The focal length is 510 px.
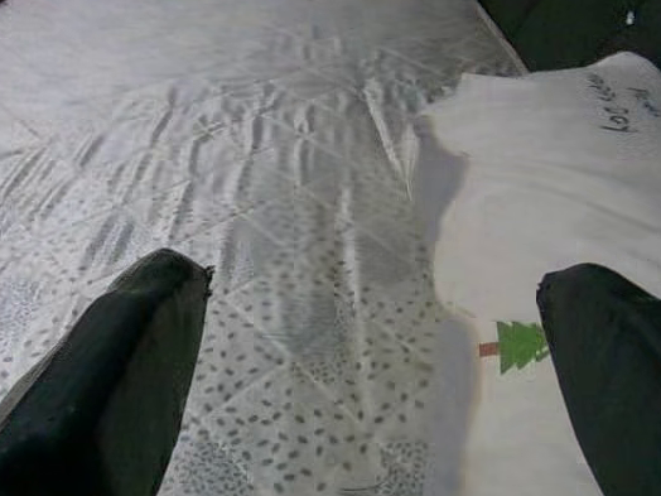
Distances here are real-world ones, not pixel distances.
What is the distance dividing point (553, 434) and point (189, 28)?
103.3 centimetres

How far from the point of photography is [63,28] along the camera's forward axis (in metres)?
1.026

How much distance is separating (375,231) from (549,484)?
0.362 meters

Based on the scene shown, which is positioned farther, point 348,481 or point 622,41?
point 622,41

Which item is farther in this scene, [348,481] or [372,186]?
[372,186]

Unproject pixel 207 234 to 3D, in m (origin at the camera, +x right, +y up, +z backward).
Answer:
(-0.143, 0.016, -0.596)

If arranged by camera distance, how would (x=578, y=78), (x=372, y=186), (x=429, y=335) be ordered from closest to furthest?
(x=429, y=335)
(x=578, y=78)
(x=372, y=186)

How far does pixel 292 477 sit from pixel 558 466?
194 millimetres

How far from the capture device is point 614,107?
51.0cm

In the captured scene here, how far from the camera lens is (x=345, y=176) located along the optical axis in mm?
703

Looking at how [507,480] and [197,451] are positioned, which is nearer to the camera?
[507,480]

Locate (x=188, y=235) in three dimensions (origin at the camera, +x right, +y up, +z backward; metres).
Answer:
(-0.164, 0.014, -0.592)

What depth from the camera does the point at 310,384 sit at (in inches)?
17.93

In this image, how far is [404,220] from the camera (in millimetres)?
643

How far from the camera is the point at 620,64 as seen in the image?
2.031 ft

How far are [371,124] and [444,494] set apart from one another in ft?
1.915

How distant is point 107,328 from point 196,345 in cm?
3.2

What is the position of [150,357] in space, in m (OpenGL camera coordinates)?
(-0.025, -0.016, -0.072)

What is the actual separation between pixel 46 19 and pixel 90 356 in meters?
1.231

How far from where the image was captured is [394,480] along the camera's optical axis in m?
0.398

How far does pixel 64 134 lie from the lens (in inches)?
29.12

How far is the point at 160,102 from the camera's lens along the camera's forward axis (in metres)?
0.823

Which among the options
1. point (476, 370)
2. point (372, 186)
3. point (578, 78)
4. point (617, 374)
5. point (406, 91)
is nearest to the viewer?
point (617, 374)
